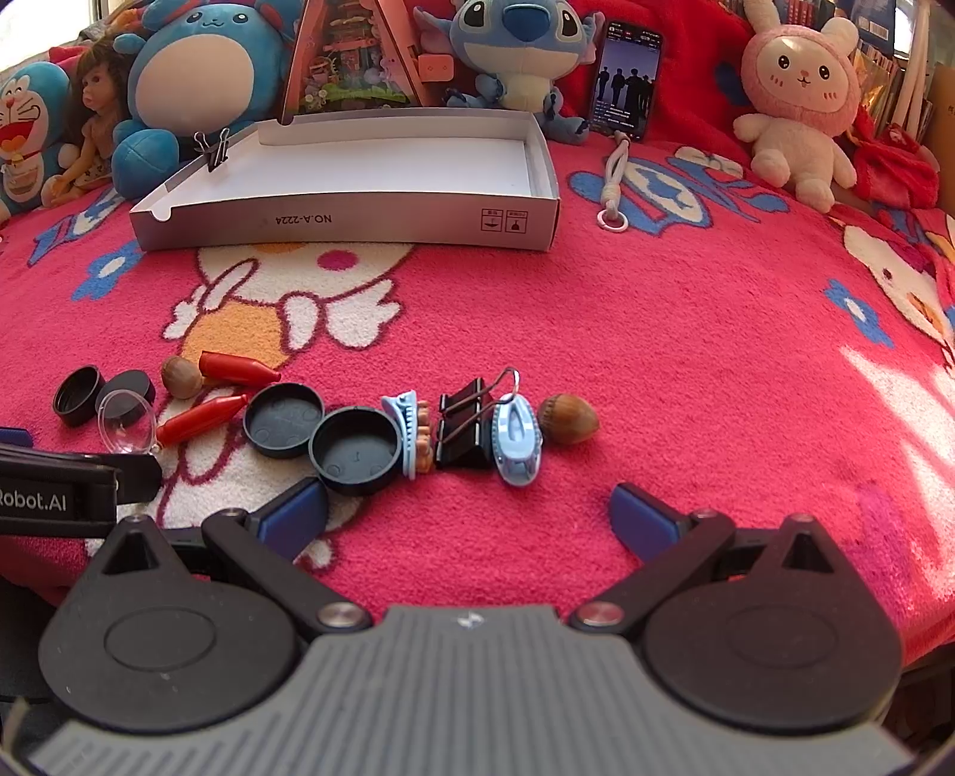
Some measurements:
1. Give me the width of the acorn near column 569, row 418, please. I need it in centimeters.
2.1 centimeters.
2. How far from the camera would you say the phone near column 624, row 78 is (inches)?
17.3 inches.
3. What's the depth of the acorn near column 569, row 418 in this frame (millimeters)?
160 millimeters.
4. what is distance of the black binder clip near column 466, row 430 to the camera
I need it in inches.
6.3 inches.
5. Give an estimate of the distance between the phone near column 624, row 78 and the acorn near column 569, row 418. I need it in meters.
0.505 meters.
